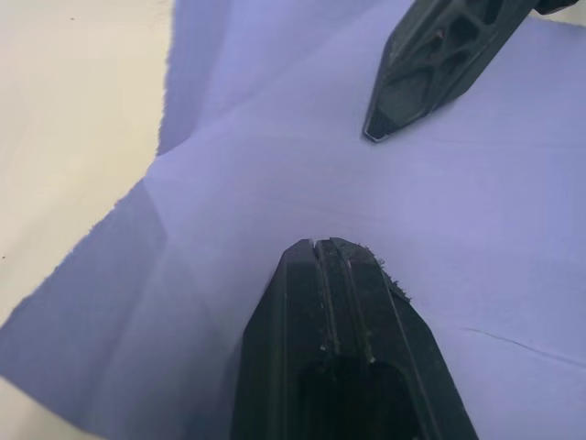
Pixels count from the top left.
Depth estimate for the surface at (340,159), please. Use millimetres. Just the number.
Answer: 113
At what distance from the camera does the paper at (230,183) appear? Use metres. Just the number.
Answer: 0.110
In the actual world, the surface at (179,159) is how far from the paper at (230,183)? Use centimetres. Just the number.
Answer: 1.9
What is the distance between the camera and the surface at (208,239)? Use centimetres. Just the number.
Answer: 10.2
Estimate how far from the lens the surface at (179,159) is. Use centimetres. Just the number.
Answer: 11.3
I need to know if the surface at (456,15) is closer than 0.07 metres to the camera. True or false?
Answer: False
